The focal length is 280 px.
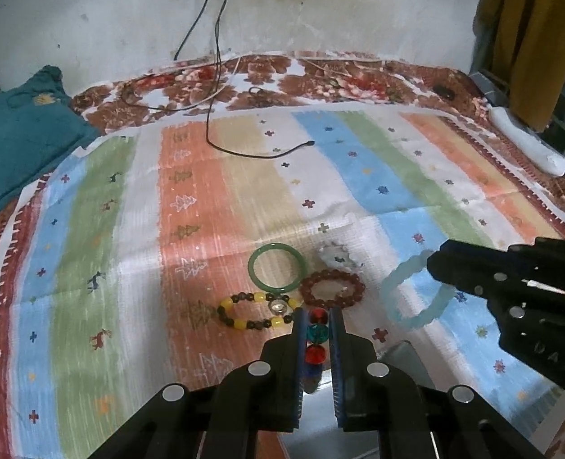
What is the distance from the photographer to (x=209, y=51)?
0.79 meters

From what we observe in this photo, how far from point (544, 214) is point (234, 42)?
1.09m

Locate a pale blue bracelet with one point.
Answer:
(412, 299)

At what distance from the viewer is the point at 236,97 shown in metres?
0.70

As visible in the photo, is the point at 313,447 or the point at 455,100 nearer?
the point at 313,447

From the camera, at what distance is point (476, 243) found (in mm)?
396

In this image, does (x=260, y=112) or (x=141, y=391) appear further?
(x=260, y=112)

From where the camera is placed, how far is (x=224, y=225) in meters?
0.39

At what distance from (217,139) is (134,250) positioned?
300mm

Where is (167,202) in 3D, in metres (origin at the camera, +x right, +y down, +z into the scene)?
(-0.186, -0.044, 0.418)

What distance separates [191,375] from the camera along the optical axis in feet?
0.80

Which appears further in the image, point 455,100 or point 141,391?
point 455,100

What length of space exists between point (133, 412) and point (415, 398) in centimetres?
28.3

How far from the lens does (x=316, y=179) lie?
475mm

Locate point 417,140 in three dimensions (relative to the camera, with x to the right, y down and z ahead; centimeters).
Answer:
(34.0, -23.6, 62.7)

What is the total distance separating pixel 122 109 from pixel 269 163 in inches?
20.79

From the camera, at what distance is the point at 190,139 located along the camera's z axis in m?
0.55

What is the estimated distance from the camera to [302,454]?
0.649 ft

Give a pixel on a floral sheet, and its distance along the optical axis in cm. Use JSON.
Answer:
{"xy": [322, 81], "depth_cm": 79.8}
